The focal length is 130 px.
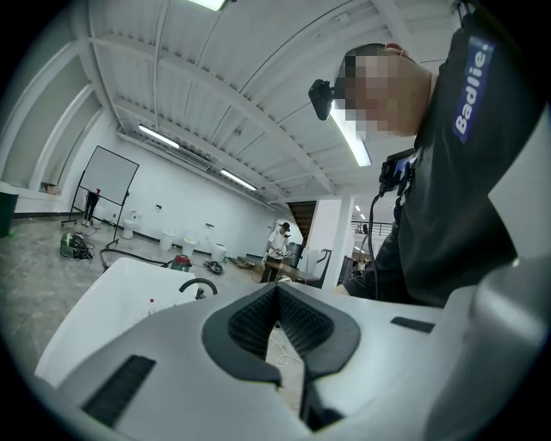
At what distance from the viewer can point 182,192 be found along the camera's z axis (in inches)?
148.13

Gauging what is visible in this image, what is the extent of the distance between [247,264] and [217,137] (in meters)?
4.120

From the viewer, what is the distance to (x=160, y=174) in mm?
3228

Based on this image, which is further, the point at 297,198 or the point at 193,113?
the point at 297,198

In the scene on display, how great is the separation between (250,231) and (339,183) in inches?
155.57

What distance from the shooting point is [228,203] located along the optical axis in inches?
191.21

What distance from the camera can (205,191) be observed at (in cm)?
425.3

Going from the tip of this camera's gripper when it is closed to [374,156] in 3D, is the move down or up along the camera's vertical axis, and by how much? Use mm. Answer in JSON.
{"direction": "up", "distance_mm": 1154}

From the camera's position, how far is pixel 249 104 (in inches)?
60.11

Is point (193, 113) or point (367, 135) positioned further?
point (193, 113)

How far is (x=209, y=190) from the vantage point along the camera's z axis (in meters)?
4.356

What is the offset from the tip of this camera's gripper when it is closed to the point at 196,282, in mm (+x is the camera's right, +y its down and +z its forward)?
(-410, 261, 451)

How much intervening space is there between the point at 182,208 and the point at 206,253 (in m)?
1.836

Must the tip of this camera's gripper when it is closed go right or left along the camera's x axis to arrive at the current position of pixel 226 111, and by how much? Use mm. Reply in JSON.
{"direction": "left", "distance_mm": 865}

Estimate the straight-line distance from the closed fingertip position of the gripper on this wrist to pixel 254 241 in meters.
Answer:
5.745

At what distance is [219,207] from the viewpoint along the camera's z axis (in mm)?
4615

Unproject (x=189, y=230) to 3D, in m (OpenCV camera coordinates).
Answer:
(-2.970, 0.357, 3.979)

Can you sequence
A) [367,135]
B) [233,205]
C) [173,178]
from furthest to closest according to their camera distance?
[233,205], [173,178], [367,135]

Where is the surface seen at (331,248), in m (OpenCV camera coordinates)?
(1.642, 0.858, 3.692)

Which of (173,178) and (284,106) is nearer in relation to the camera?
(284,106)

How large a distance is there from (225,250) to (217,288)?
2.025 metres

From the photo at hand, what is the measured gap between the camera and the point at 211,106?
168.9 centimetres

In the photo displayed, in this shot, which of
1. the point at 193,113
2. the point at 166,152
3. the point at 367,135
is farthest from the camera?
the point at 166,152

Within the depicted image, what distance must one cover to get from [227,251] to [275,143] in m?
4.246

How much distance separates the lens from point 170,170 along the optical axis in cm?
341.1

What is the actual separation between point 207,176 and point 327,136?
3825mm

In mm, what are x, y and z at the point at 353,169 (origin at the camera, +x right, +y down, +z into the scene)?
(1581, -1045, 2344)
